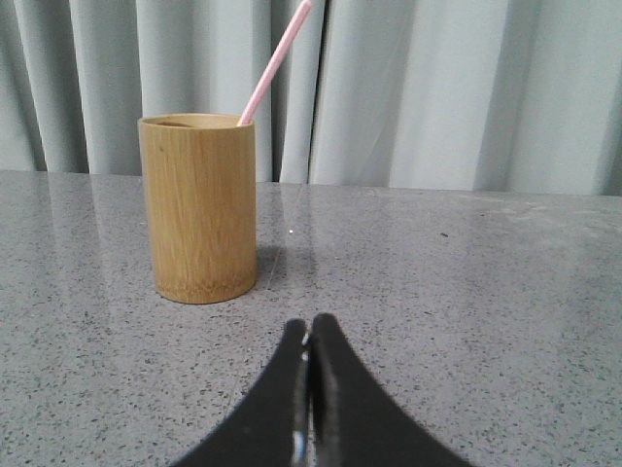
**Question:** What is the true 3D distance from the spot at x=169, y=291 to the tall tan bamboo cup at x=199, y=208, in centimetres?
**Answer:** 7.2 cm

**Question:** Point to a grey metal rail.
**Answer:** I don't see any grey metal rail in this image.

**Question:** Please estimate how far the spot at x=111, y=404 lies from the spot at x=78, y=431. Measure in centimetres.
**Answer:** 2.1 cm

